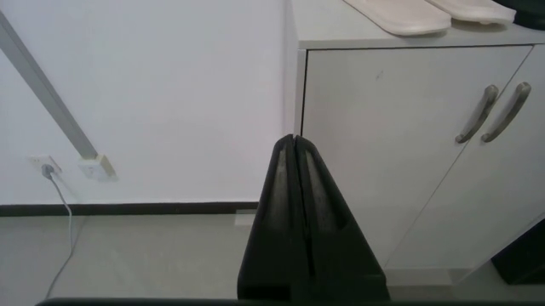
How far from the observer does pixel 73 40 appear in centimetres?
51.9

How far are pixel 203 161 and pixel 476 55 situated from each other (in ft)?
2.019

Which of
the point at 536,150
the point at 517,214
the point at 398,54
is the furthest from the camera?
the point at 517,214

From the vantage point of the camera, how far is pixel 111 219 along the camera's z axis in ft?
2.914

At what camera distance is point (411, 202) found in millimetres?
478

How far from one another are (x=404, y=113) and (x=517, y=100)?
4.59 inches

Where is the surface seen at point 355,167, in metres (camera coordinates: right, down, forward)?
(0.123, 0.016, 0.405)

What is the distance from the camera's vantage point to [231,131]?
670 mm

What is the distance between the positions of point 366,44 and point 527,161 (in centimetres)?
33.1

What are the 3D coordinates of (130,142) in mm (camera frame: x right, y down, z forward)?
(-353, -34, 691)

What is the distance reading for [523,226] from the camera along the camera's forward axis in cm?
53.1

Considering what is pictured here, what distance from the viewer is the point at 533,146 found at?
37.8 centimetres

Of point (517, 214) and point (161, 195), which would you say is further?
point (161, 195)

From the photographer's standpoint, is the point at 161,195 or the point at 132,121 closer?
the point at 132,121

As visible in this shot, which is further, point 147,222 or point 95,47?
point 147,222

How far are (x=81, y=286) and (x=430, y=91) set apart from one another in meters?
0.951

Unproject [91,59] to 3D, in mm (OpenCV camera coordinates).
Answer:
(-358, -191, 544)

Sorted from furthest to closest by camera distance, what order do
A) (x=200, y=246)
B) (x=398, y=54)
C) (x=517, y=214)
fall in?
(x=200, y=246) → (x=517, y=214) → (x=398, y=54)

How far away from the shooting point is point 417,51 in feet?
0.929

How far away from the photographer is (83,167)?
2.353 feet

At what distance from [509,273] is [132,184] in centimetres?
108.0

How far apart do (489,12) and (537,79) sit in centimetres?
10.8

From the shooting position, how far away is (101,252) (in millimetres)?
822
